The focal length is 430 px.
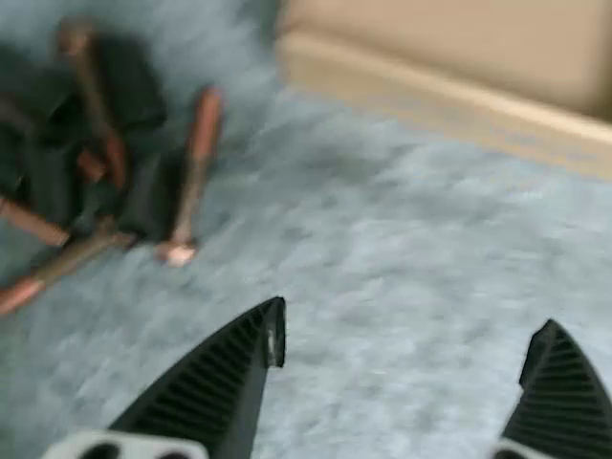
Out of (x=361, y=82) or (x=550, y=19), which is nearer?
(x=361, y=82)

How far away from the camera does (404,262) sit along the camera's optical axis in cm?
18.8

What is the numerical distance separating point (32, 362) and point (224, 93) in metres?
0.139

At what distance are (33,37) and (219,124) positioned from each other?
8.4 centimetres

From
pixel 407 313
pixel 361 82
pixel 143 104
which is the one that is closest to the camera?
pixel 361 82

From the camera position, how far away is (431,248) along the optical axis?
18.8 centimetres

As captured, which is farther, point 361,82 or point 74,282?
point 74,282

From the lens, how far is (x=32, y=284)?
0.175 m

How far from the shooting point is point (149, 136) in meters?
0.181

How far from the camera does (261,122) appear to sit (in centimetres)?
18.3

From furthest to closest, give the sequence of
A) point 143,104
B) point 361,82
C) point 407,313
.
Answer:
point 407,313, point 143,104, point 361,82

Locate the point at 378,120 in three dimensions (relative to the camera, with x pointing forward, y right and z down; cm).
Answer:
(18.6, 2.6, -4.7)

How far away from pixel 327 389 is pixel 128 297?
0.094 m

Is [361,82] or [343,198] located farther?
[343,198]

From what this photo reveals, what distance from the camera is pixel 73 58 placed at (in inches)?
6.64

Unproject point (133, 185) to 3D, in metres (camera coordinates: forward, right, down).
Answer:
(0.166, -0.071, -0.017)

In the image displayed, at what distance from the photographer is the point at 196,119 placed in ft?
0.577

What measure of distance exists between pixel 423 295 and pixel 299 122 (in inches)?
3.61

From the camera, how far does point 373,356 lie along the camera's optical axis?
189mm

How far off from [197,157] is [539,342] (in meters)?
0.137

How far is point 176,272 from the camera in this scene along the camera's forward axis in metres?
0.183

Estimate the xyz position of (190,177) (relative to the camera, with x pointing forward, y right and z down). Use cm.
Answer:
(17.6, -5.2, -2.2)

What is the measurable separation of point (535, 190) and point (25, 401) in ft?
0.778
